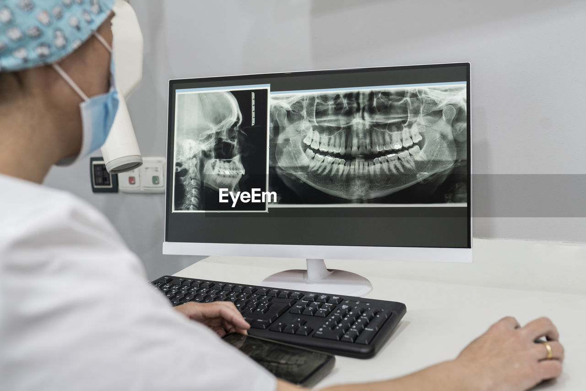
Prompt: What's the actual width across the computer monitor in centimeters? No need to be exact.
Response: 52

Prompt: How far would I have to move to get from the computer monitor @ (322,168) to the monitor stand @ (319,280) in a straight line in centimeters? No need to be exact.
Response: 20

